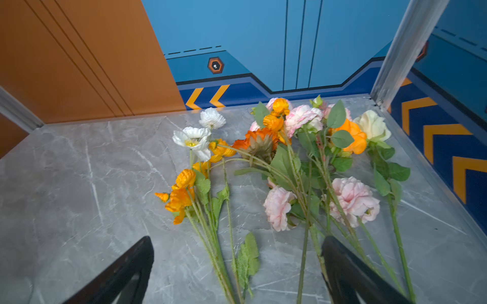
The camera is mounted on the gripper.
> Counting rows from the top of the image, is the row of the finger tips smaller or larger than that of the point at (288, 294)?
Smaller
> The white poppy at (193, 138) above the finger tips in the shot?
Yes
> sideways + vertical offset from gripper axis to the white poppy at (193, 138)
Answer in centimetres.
8.1 centimetres to the left, 4.8 centimetres down
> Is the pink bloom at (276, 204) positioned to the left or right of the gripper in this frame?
Right
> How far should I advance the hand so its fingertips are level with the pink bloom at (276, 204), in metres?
0.133 metres
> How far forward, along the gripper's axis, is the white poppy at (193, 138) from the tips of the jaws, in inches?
9.4 inches
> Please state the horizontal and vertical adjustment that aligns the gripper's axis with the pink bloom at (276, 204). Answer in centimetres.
6.2 centimetres to the right, 10.3 centimetres down
